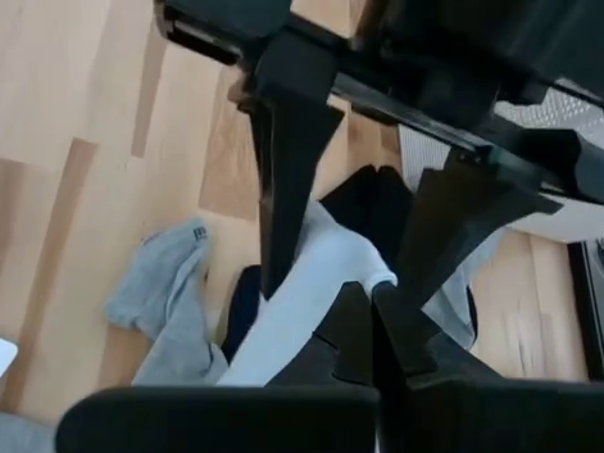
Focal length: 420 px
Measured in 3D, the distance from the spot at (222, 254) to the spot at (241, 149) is 90 millimetres.
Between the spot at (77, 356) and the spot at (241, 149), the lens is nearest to the spot at (77, 356).
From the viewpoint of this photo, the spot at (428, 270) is 166 millimetres away.
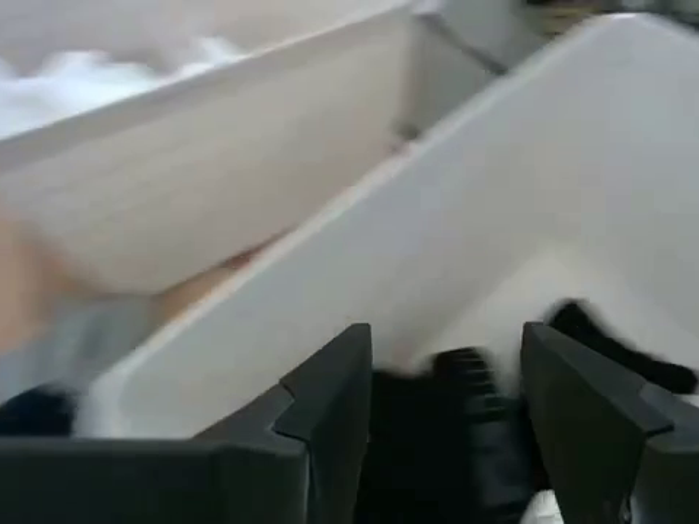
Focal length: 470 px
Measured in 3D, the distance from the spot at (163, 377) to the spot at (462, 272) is 227 millimetres.
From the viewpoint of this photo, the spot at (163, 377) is 223 millimetres away.
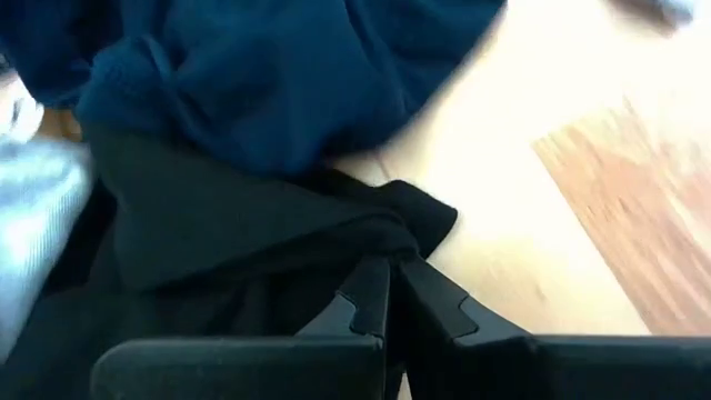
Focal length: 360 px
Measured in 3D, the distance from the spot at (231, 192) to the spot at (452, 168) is 68 millimetres.
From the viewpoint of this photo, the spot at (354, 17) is 112 millimetres away.
